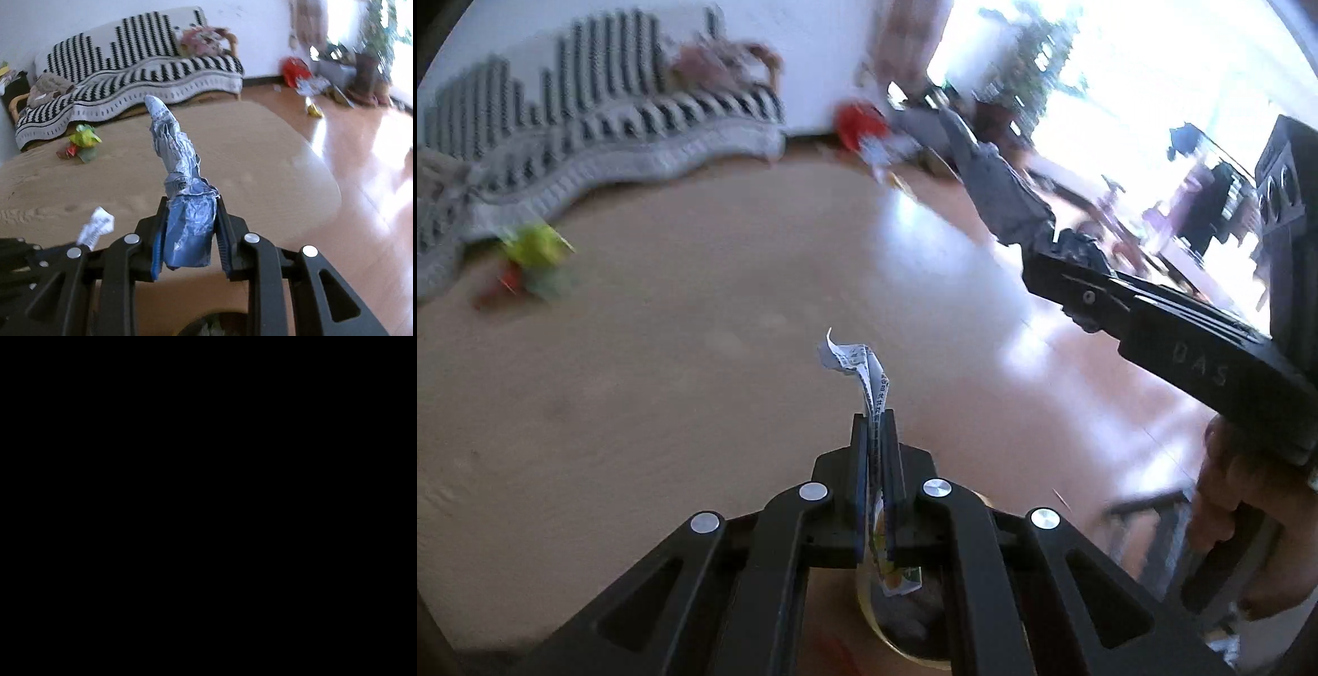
Of the surface at [286, 197] and the surface at [141, 44], which is a longer way from the camera?
Answer:
surface at [141, 44]
Of the foil wrapper at pixel [175, 151] and the table at pixel [253, 151], which is a longer way from the camera?
Answer:
table
Of the surface at [257, 67] and the surface at [249, 206], which is a longer way from the camera?
Answer:
surface at [257, 67]
Of the surface at [308, 20] and the surface at [95, 24], which is a longer way from the camera?
Answer:
surface at [308, 20]
